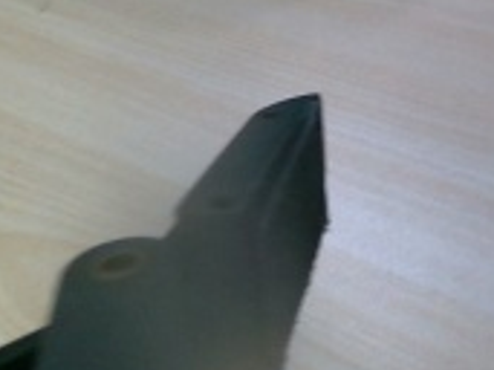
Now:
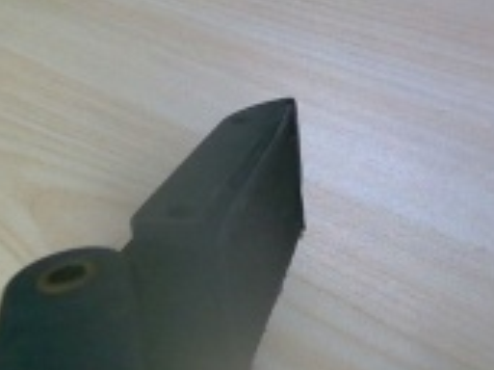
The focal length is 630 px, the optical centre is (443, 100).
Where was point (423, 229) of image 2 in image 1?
[381, 272]
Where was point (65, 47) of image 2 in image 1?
[30, 94]
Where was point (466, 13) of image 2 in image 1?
[423, 76]
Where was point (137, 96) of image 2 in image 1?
[104, 144]
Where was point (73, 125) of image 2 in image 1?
[37, 170]
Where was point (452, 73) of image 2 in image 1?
[409, 130]
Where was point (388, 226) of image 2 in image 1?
[348, 269]
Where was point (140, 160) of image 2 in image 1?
[105, 205]
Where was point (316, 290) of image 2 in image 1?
hidden
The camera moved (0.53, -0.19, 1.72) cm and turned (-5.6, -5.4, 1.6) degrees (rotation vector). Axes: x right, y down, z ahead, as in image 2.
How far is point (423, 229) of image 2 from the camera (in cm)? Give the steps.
Match in image 1: (381, 272)
Lens distortion: small
Without the rotation = (381, 272) rotated by (5.6, 5.4, -1.6) degrees = (445, 208)
Shift in x = 445 − 423 = 22 px
Pixels from centre = 445 − 443 = 2 px
Depth = (focal length × move right − pixels from centre × move ahead) / shift = (630 × 0.53 − 2 × 1.72) / 22 = (333.9 − 3.44) / 22 = 330.46 / 22 = 15.0 cm
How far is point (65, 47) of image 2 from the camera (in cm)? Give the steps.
Match in image 1: (30, 94)
Lens distortion: small
Without the rotation = (30, 94) rotated by (5.6, 5.4, -1.6) degrees = (108, 44)
Shift in x = 108 − 65 = 43 px
Pixels from centre = 108 − 443 = -335 px
Depth = (focal length × move right − pixels from centre × move ahead) / shift = (630 × 0.53 − (-335) × 1.72) / 43 = (333.9 − (-576.2)) / 43 = 910.1 / 43 = 21.2 cm
